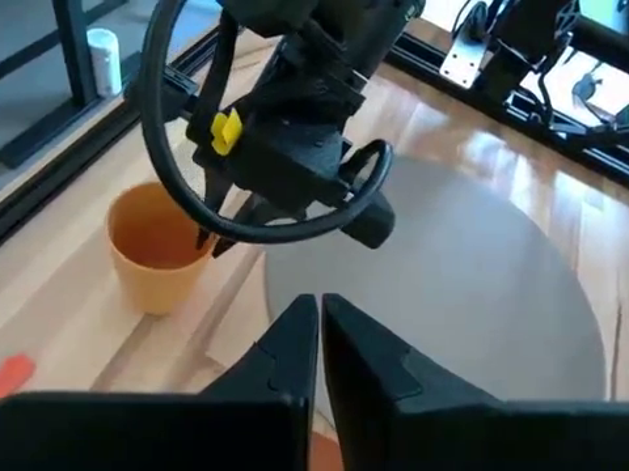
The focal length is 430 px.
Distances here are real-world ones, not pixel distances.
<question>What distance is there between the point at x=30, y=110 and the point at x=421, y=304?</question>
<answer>61.9 in</answer>
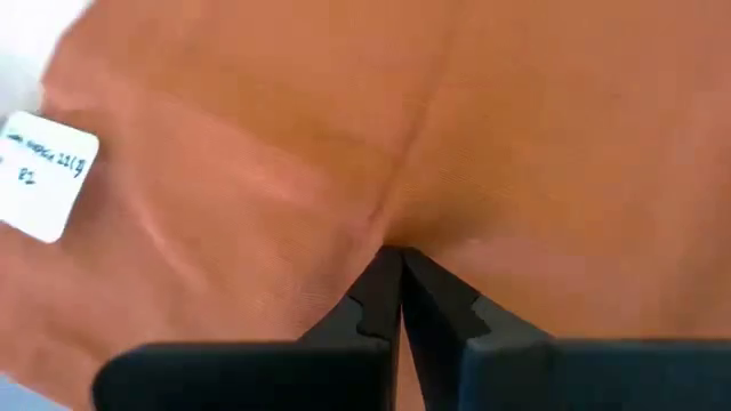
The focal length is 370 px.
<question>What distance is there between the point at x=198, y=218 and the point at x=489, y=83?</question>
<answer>3.6 in</answer>
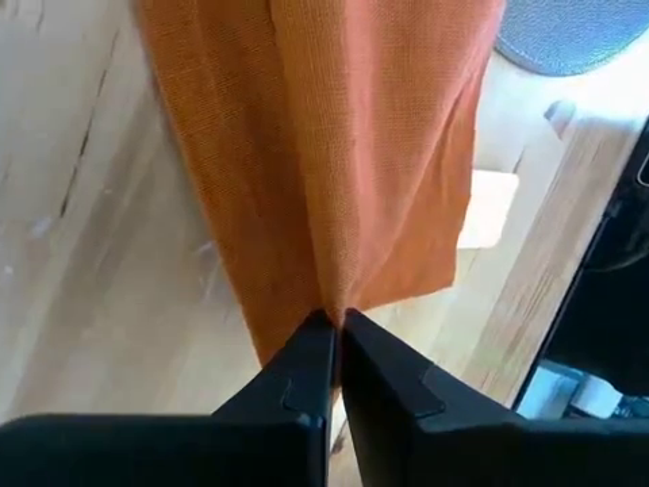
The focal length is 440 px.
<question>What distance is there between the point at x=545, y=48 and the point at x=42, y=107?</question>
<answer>7.7 in</answer>
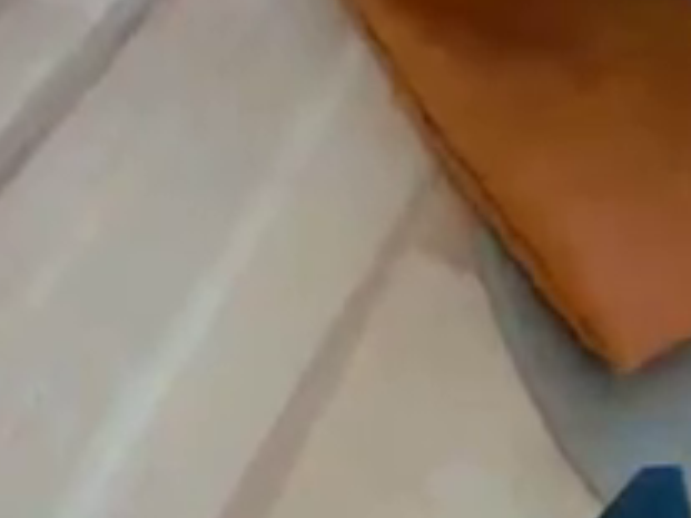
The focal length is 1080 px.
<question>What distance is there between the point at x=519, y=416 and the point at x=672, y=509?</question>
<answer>10.0 in</answer>
